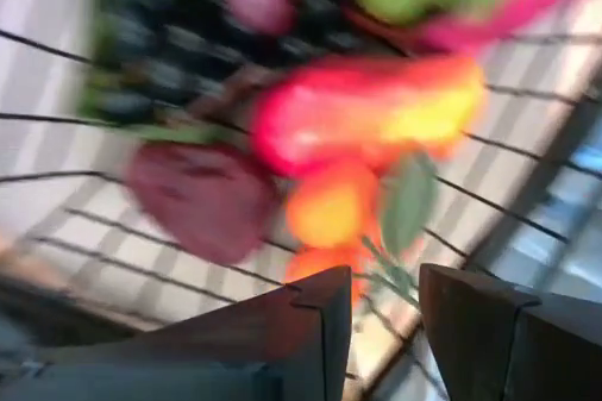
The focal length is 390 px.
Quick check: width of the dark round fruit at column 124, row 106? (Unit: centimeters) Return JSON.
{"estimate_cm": 1.4}
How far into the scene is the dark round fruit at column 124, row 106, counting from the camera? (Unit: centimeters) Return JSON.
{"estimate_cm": 15.6}
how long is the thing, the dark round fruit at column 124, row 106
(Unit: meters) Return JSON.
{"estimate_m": 0.022}
